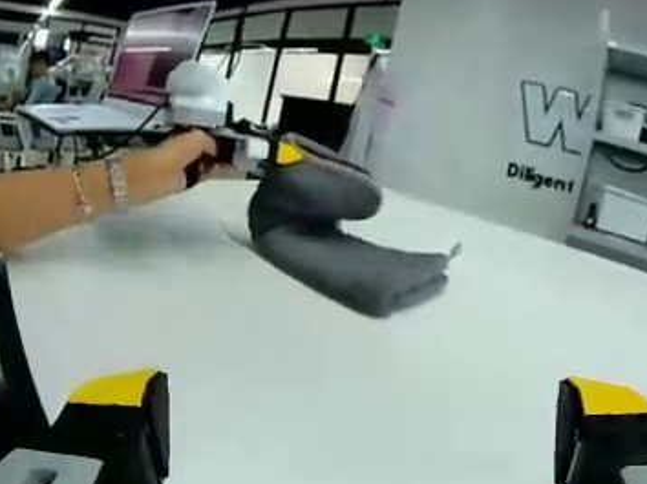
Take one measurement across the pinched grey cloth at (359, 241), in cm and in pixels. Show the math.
Actual size: about 27.7 cm
Endpoints: (262, 184), (441, 291)
Size in pixels = sqrt((441 - 262)^2 + (291 - 184)^2) = 209 px
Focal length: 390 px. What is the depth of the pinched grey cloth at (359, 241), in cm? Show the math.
Depth = focal length * actual size / size in pixels = 390 * 27.7 / 209 = 51.7 cm
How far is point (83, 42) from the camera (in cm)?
525.8
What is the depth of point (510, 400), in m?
0.271
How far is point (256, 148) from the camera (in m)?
0.437
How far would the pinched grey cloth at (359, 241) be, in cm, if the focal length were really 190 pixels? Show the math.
Depth = focal length * actual size / size in pixels = 190 * 27.7 / 209 = 25.2 cm
